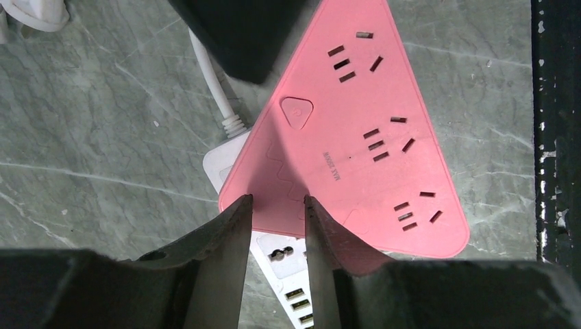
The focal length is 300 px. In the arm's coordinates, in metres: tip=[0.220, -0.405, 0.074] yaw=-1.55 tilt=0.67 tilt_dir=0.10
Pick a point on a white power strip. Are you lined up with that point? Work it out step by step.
White power strip: at (277, 250)
Where the gripper would land, going straight down: (278, 199)
Gap right in the picture ≈ -0.004 m
Gap up in the picture ≈ -0.046 m
Picture right, in the arm's axes = (cos(yaw), sin(yaw)) = (cos(-1.55), sin(-1.55)) = (0.021, -1.000)
Picture up, in the arm's axes = (-sin(yaw), cos(yaw)) = (1.000, 0.021)
Move = gap right × picture right + gap up × picture up = -0.004 × (0.021, -1.000) + (-0.046) × (1.000, 0.021) = (-0.046, 0.003) m
New position = tip + move = (0.220, -0.405) + (-0.046, 0.003) = (0.174, -0.402) m
Distance to move = √((-0.046)² + 0.003²) = 0.046 m
Lined up (within 0.02 m)? 0.046 ≥ 0.02, so no
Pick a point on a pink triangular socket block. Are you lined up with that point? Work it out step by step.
Pink triangular socket block: at (342, 147)
Where the gripper would land, going straight down: (278, 199)
Gap right in the picture ≈ 0.032 m
Gap up in the picture ≈ 0.027 m
Picture right, in the arm's axes = (cos(yaw), sin(yaw)) = (cos(-1.55), sin(-1.55)) = (0.021, -1.000)
Picture up, in the arm's axes = (-sin(yaw), cos(yaw)) = (1.000, 0.021)
Move = gap right × picture right + gap up × picture up = 0.032 × (0.021, -1.000) + 0.027 × (1.000, 0.021) = (0.028, -0.031) m
New position = tip + move = (0.220, -0.405) + (0.028, -0.031) = (0.248, -0.436) m
Distance to move = √(0.028² + (-0.031)²) = 0.042 m
Lined up (within 0.02 m)? 0.042 ≥ 0.02, so no
